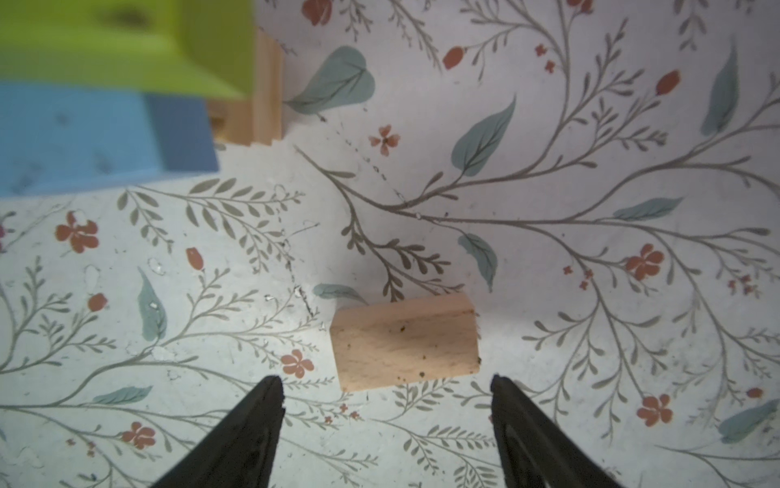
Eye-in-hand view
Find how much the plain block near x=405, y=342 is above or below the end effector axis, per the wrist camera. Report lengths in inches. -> up 0.1 in
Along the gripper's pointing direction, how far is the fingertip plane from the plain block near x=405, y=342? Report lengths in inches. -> 0.8 in
